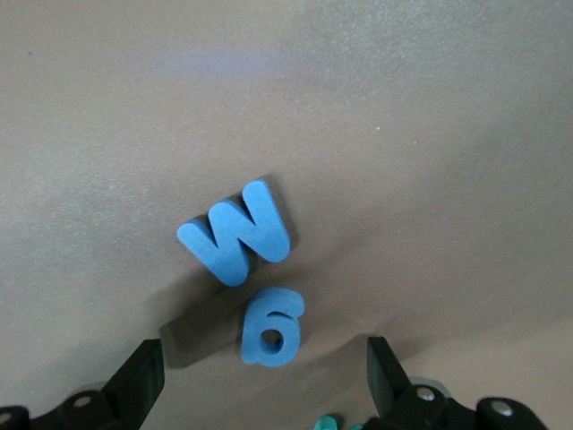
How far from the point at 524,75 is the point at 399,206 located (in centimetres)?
6.4

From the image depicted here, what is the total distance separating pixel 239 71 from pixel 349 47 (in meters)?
0.040

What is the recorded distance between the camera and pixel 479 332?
148 mm

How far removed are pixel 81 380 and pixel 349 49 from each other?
18.0cm

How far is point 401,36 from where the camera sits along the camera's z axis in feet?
0.396

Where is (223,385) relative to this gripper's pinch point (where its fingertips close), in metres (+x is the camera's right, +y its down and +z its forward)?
(-0.019, 0.017, -0.008)

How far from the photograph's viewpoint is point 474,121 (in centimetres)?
12.7

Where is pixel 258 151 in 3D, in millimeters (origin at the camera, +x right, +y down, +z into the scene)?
(-11, -24, 131)

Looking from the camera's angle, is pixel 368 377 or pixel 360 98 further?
pixel 368 377

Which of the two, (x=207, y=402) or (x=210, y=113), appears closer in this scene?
(x=210, y=113)

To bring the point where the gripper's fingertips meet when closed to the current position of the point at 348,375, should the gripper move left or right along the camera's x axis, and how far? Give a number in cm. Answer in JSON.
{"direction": "right", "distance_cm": 3.8}

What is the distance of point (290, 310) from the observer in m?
0.141

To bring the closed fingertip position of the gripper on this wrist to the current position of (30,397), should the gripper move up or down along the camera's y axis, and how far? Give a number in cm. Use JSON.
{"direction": "down", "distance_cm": 2.3}

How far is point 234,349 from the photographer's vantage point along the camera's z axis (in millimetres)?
151

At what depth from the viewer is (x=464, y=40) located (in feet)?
0.396

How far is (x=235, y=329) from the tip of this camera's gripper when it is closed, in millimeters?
22

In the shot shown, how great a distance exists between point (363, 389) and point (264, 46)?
14.9 centimetres

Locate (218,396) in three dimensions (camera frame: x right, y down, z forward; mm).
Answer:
(-32, 82, 157)

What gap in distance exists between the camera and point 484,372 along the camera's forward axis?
0.502 ft

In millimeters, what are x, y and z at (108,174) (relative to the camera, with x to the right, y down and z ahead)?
(-69, -16, 133)

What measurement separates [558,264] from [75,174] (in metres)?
0.197

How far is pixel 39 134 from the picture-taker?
0.130 meters

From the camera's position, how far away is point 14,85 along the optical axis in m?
0.125

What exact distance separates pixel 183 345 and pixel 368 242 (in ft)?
0.299

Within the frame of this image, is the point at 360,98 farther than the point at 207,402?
No
